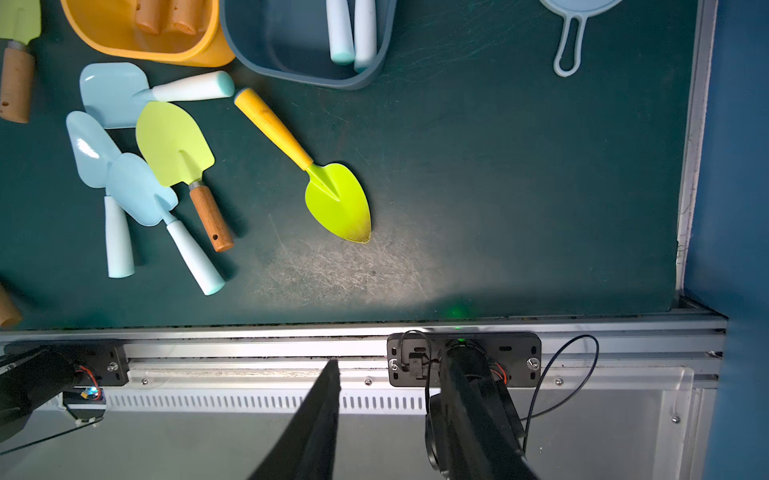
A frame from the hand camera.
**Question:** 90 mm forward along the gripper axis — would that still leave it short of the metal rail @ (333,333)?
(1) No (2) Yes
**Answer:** (2)

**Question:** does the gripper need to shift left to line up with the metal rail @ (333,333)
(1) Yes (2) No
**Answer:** (1)

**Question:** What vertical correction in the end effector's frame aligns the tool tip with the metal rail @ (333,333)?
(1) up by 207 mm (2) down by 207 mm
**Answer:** (2)

